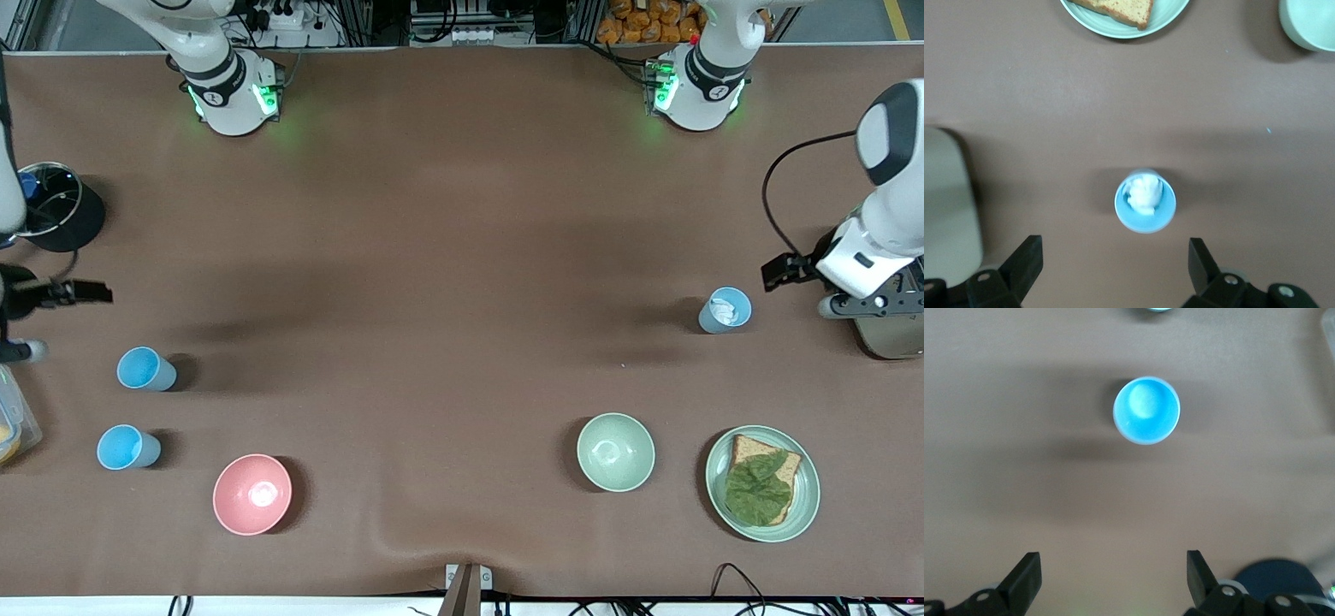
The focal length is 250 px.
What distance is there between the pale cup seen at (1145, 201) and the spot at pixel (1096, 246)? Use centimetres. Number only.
13.1

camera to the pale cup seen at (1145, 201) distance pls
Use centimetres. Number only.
35.2

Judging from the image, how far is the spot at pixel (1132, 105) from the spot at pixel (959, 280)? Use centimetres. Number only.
35.6

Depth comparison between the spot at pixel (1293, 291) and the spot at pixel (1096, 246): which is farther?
spot at pixel (1096, 246)

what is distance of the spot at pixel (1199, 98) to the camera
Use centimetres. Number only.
36.7

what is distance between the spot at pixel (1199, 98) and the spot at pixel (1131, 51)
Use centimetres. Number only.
12.0

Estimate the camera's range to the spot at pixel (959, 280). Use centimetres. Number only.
35.6

